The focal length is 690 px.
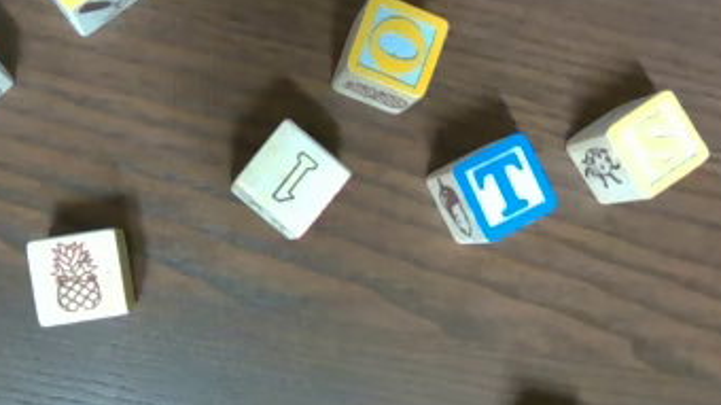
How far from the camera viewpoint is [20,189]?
9.70 inches

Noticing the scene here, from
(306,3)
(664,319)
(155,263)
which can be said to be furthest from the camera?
(664,319)

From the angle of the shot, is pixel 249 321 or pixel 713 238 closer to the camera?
pixel 249 321

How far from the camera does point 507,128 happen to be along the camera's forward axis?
29.2 centimetres

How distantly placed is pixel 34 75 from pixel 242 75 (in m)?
0.079

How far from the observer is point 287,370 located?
0.867ft

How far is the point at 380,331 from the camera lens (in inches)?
10.78

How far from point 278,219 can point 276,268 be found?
0.114ft

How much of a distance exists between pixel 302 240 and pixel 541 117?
0.109 metres

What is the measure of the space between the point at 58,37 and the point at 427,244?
6.46 inches

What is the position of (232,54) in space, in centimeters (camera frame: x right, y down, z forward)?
(-5.0, -5.7, 26.9)

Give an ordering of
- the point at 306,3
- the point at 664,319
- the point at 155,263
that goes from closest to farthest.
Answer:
the point at 155,263, the point at 306,3, the point at 664,319

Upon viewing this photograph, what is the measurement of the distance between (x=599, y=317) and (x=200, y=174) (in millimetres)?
171

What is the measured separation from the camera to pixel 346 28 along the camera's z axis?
28.0 cm

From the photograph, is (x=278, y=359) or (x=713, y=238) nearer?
(x=278, y=359)

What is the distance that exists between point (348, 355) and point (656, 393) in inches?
5.09

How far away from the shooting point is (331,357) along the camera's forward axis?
26.9 cm

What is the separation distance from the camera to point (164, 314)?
255 mm

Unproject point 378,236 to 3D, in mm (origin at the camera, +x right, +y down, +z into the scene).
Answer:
(6, 14, 277)

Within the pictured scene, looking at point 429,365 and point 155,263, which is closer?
point 155,263

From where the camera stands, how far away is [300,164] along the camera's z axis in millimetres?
240

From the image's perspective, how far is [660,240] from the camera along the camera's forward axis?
30.3cm

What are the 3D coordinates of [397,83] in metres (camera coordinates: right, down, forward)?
(0.012, -0.041, 0.252)
